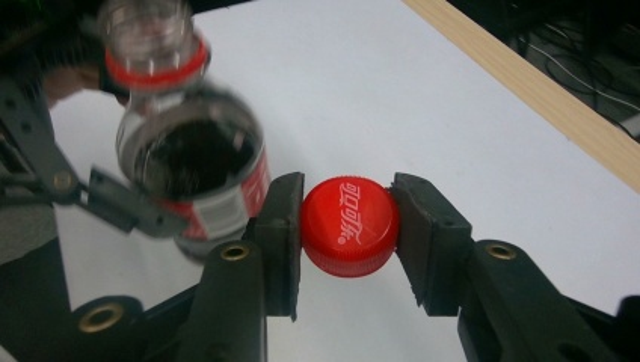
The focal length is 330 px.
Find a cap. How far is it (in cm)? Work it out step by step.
Pixel: (349, 225)
Edge pixels: (350, 177), (350, 276)
Size in pixels = 276 − 177 = 99 px
True size ≈ 3.0 cm
Depth = focal length × true size / size in pixels = 330 × 3.0 / 99 = 10.0 cm
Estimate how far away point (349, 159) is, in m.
0.329
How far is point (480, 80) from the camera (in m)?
0.401
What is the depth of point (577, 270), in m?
0.275
